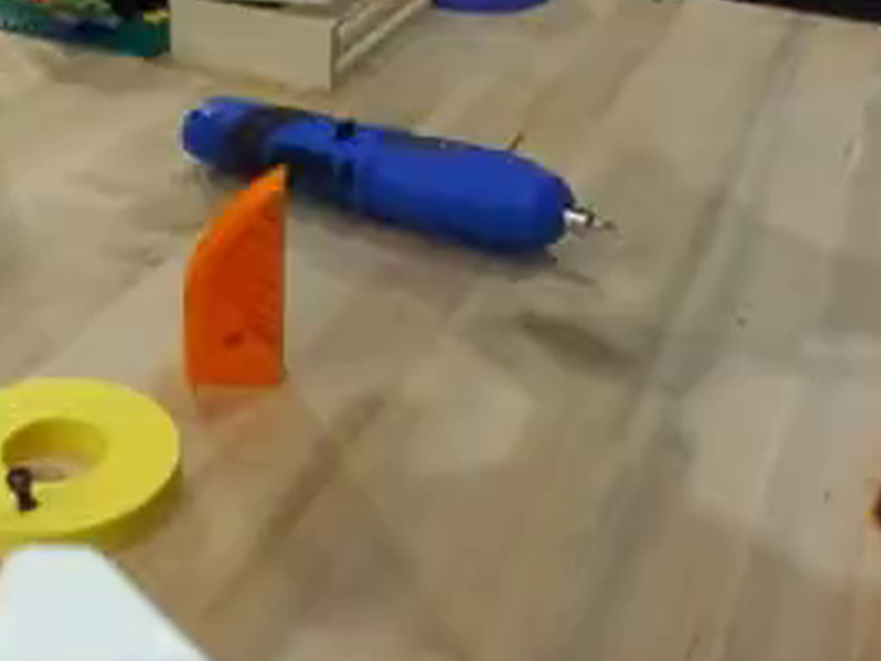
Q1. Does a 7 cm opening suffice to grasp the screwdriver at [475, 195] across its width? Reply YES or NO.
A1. YES.

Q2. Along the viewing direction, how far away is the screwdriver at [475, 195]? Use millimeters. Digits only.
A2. 564

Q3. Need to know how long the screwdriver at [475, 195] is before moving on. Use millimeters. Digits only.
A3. 222

